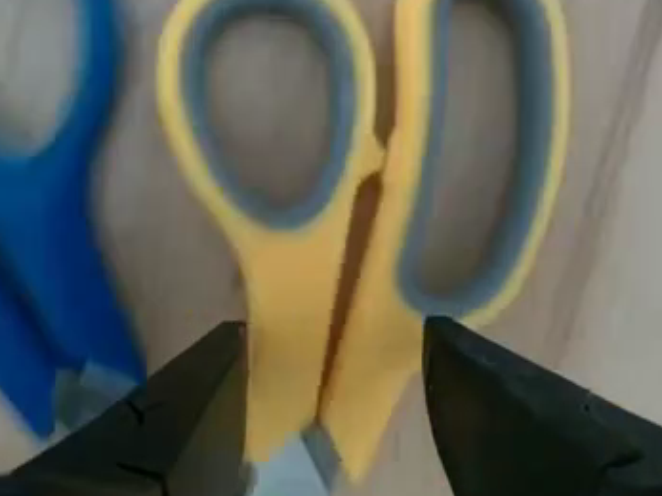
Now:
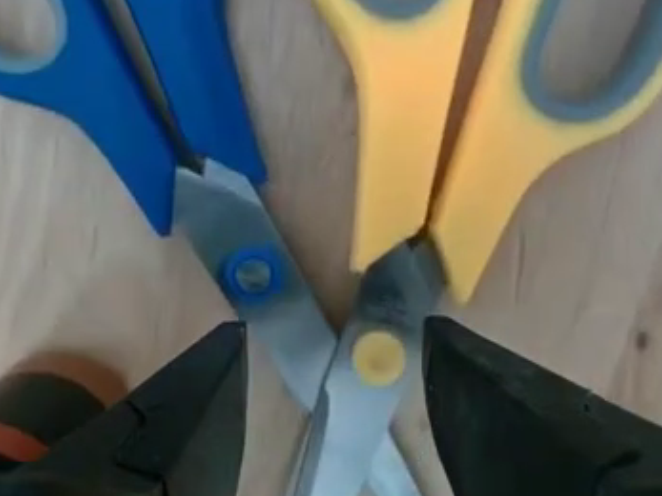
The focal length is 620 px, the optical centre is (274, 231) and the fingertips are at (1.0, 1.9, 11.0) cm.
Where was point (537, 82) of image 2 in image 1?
[413, 279]
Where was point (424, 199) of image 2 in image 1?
[314, 392]
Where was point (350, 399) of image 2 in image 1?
out of view
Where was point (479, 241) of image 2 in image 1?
[367, 426]
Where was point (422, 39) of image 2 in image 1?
[305, 244]
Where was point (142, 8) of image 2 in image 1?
[11, 229]
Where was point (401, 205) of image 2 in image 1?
[288, 401]
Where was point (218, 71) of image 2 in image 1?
[96, 282]
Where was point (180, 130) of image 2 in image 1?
[55, 335]
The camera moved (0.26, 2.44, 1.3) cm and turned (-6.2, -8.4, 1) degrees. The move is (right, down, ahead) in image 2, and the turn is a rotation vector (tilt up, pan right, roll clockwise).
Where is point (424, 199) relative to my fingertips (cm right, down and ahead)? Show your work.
Match in image 1: (314, 392)
Lens distortion: small
Corrected for the turn = (314, 392) rotated by (6.2, 8.4, -1) degrees = (407, 323)
Disparity in y = 323 - 199 = 124 px
Pixels from centre = 323 - 231 = 92 px
Depth = (focal length * move down - pixels from centre * move ahead) / disparity = (620 * 2.44 - 92 * 1.3) / 124 = (1512.8 - 119.6) / 124 = 1393.2 / 124 = 11.2 cm
Right of the camera = (x - centre x) * depth / focal length = (424 - 274) * 11.2 / 620 = 2.7 cm
Down from the camera = (y - centre y) * depth / focal length = (199 - 231) * 11.2 / 620 = -0.6 cm
Offset = (right, down, depth) - fingertips = (2.7, -0.6, 11.2) - (1.0, 1.9, 11.0) = (1.7, -2.5, 0.2) cm
Would closing now pinch that exact spot? no
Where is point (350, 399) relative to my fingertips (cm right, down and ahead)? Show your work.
Match in image 1: out of view, so can't triangulate
Depth: about 11.8 cm
Right of the camera = (x - centre x) * depth / focal length = (350 - 274) * 11.8 / 620 = 1.4 cm
Down from the camera = (y - centre y) * depth / focal length = (399 - 231) * 11.8 / 620 = 3.2 cm
Offset = (right, down, depth) - fingertips = (1.4, 3.2, 11.8) - (1.0, 1.9, 11.0) = (0.4, 1.3, 0.8) cm
Would closing now pinch that exact spot? maybe
